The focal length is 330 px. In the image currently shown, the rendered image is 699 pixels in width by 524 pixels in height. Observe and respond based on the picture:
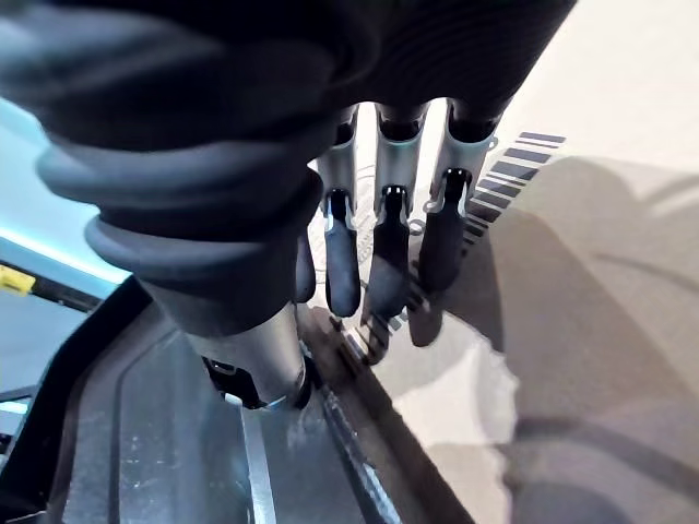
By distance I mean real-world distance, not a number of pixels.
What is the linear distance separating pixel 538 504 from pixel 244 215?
7.5 centimetres

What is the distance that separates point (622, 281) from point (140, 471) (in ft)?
0.533

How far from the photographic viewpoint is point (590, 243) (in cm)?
9.8

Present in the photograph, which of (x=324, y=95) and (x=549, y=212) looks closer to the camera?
(x=324, y=95)

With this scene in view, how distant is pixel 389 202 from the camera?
13.0 centimetres

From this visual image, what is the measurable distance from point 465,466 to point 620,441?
0.099ft

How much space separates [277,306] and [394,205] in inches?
3.31

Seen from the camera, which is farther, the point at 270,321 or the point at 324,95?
the point at 270,321

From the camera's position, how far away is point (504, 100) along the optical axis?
65mm

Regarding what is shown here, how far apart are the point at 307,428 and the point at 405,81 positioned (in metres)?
0.091

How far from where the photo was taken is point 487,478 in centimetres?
7.1

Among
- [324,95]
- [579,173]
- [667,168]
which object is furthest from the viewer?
[579,173]

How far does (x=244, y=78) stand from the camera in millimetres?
35

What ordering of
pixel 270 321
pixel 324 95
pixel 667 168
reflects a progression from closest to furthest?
pixel 324 95
pixel 270 321
pixel 667 168

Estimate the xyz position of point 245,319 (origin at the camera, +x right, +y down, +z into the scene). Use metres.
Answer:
(-0.017, 0.008, 0.060)

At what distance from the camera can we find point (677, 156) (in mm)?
84

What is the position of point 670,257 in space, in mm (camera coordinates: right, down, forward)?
(69, -4, 69)

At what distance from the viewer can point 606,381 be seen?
8.8 centimetres

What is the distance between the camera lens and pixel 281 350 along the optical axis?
0.073 metres

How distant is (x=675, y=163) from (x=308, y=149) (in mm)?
102

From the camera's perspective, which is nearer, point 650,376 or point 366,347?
point 650,376

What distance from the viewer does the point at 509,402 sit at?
0.346 feet

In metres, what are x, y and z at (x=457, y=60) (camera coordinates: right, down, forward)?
(0.016, -0.031, 0.047)
